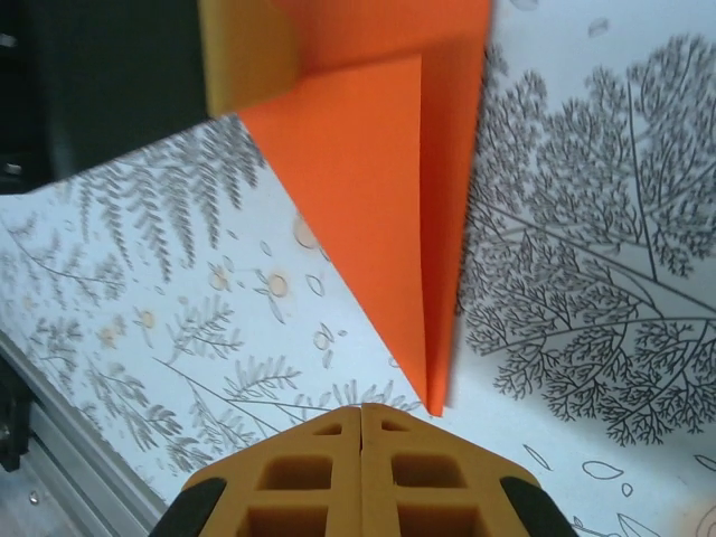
> Hey, which is nearer the camera, the spot at pixel (587, 373) or the spot at pixel (359, 448)? Answer in JSON.
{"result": "spot at pixel (359, 448)"}
> Give the 3D distance separating the spot at pixel (359, 448) and the spot at pixel (587, 373). Report lengths in cm. Answer in JSON.
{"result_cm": 6.7}
> farther from camera: the spot at pixel (62, 399) or the spot at pixel (187, 68)? Answer in JSON.
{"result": "spot at pixel (62, 399)"}
> Please tell me whether the spot at pixel (567, 388) or the spot at pixel (7, 226) is farther from the camera. Answer in JSON.
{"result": "spot at pixel (7, 226)"}
